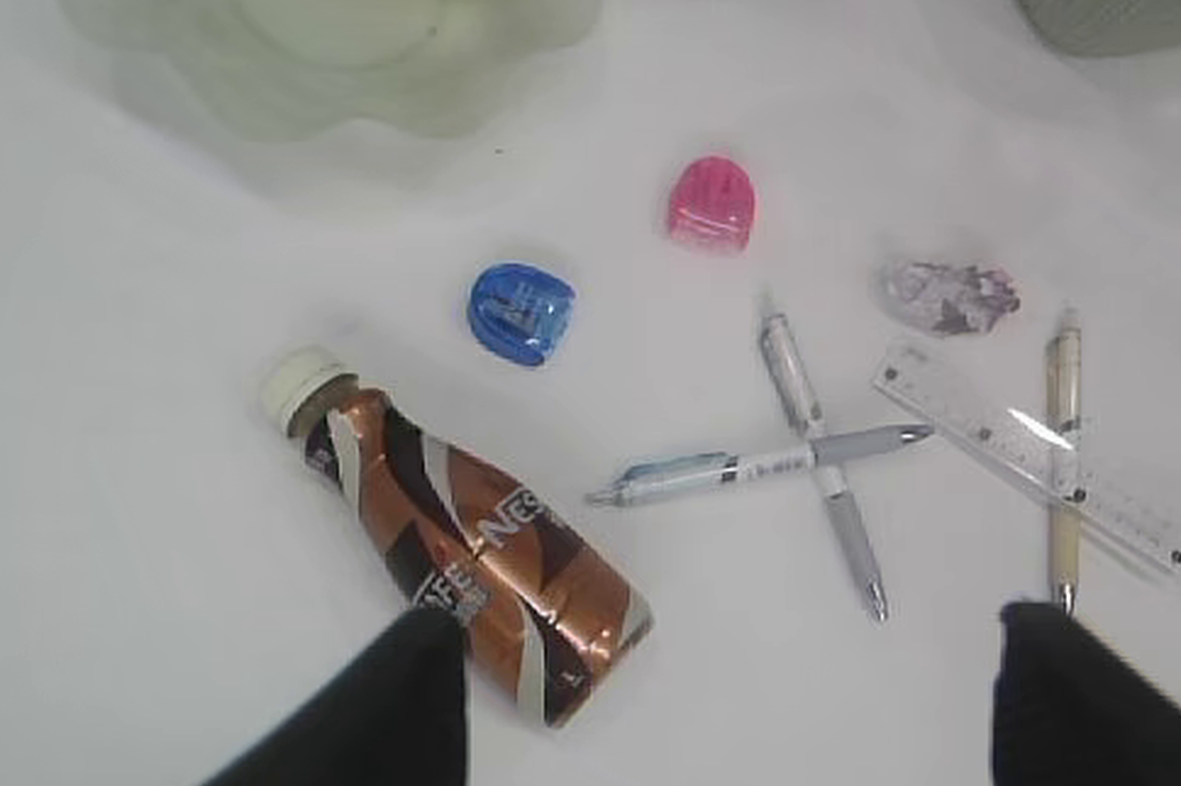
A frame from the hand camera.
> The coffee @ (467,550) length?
~6.5 in.
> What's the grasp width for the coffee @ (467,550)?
~2.1 in.
